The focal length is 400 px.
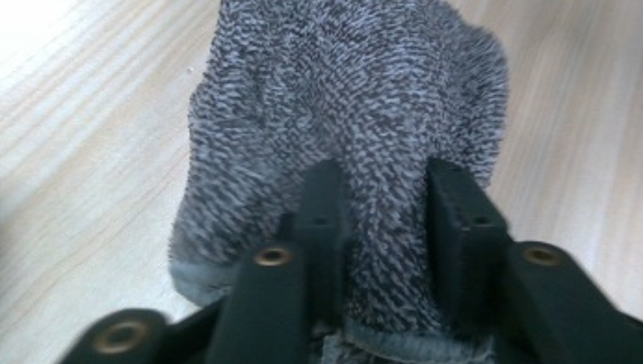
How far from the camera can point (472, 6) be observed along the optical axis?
0.194m

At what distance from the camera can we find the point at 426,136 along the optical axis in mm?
89

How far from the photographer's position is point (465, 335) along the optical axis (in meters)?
0.077

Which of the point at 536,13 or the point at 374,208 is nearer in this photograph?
the point at 374,208

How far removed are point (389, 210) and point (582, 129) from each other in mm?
144

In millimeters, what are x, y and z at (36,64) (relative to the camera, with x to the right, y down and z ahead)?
(-106, -44, 153)

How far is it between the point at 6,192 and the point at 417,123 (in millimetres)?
134

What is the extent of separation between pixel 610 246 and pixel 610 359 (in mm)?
137

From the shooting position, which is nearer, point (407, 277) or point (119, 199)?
point (407, 277)

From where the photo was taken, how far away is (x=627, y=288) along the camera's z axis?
15.1cm

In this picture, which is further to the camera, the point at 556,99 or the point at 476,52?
the point at 556,99

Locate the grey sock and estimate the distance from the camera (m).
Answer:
(350, 84), 0.092 m

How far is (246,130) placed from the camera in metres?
0.098

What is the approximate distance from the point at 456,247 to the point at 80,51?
0.516ft

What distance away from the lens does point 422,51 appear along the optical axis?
0.093m

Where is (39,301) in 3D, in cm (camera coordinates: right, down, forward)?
(-8.4, 3.6, 12.7)

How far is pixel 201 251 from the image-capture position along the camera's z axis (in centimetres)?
9.3

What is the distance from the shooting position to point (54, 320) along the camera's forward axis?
0.125m
